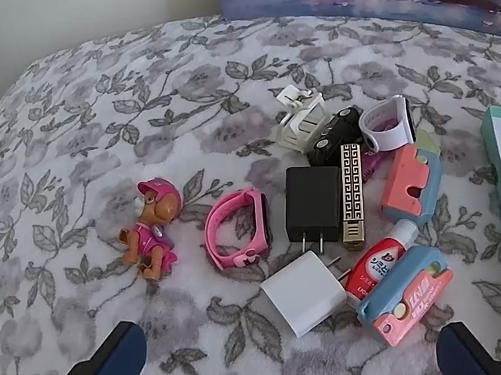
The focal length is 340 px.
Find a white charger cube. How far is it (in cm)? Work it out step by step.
Position in the image: (303, 301)
Opposite edges: (278, 312), (332, 272)
Apparent size = sqrt((332 - 278)**2 + (312 - 272)**2) = 67 px
Actual size ~ 4.3 cm
Distance = focal length * actual size / apparent size = 340 * 4.3 / 67 = 21.8 cm
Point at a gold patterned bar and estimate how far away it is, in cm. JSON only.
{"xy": [351, 201], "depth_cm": 24.9}
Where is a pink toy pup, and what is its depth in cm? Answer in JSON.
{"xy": [151, 229], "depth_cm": 25.2}
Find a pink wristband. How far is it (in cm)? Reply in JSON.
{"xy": [238, 229], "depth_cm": 27.4}
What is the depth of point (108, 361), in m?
0.08
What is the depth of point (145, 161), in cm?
32.2
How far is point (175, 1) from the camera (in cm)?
49.9
